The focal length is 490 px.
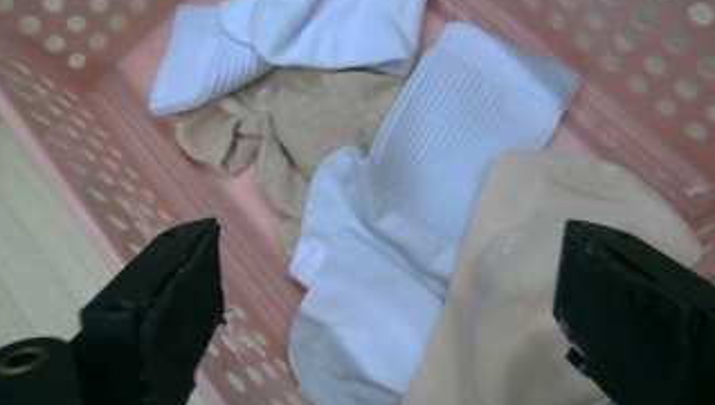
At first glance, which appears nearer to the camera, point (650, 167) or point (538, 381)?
point (538, 381)

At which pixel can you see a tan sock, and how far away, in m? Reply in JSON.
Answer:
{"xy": [286, 118], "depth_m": 0.233}

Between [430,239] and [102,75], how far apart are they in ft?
0.68

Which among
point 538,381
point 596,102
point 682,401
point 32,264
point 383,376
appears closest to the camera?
point 682,401

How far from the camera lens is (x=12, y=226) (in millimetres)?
266

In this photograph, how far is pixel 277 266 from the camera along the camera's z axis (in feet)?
0.78

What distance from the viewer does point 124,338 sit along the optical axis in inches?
2.46

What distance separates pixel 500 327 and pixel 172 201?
6.74 inches

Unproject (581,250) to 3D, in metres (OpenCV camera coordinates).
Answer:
(0.041, 0.009, 0.090)

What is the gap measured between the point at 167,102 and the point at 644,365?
0.765ft

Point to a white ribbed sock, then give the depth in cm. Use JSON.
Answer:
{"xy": [432, 174], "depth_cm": 21.9}

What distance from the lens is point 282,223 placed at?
23.2 centimetres

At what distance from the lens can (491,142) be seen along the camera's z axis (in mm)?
225

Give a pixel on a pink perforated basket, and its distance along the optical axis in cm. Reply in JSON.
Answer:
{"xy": [657, 50], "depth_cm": 19.1}

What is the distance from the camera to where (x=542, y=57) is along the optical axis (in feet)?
0.77

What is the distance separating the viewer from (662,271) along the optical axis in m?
0.07

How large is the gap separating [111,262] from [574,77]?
0.690 ft

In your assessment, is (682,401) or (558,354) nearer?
(682,401)

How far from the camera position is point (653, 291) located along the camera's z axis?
71 millimetres

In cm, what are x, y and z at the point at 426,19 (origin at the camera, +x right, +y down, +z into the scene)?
(3.5, -9.5, 25.6)

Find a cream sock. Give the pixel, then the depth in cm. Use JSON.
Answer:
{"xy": [531, 275], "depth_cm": 18.2}
